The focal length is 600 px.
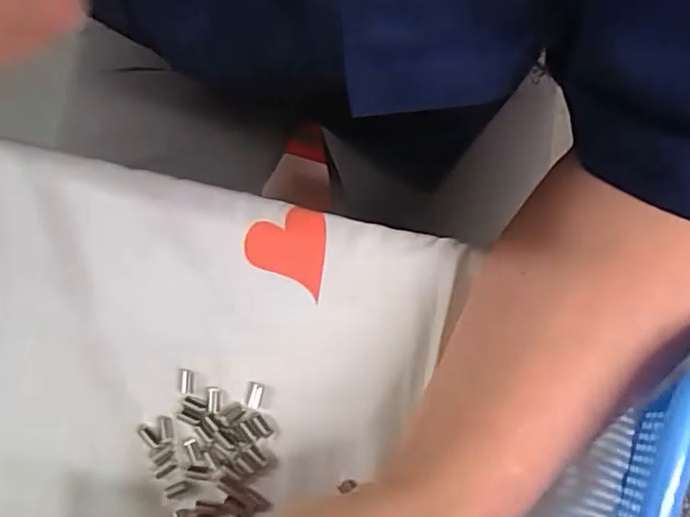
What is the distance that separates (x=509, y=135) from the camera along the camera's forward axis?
50.6 cm

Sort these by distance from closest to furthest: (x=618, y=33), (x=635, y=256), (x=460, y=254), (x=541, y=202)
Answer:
(x=618, y=33) → (x=635, y=256) → (x=541, y=202) → (x=460, y=254)

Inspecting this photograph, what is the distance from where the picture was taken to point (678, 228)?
8.89 inches

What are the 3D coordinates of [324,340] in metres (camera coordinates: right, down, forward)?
(-0.010, 0.040, 0.291)

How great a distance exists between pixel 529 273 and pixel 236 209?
0.490 feet

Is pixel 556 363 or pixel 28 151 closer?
pixel 556 363

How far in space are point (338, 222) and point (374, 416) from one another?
0.320ft

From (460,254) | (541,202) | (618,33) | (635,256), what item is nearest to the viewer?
(618,33)

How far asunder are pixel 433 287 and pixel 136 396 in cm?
15.2

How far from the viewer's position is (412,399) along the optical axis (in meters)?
0.281

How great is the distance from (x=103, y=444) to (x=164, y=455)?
1.17 inches

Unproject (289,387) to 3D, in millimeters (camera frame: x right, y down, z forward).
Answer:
(-27, 62, 285)

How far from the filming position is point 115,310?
0.969 feet

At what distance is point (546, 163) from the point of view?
50.1 cm

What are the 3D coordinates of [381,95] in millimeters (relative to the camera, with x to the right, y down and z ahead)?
(16, -71, 259)

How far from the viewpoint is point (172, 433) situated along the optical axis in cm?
28.1

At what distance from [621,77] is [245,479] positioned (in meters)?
0.229

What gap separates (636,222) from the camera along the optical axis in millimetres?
231

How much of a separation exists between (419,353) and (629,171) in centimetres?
12.2

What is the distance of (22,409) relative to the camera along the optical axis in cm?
28.6

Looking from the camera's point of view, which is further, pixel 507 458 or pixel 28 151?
pixel 28 151

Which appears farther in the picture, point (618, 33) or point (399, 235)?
point (399, 235)

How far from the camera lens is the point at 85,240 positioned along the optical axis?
0.305 m
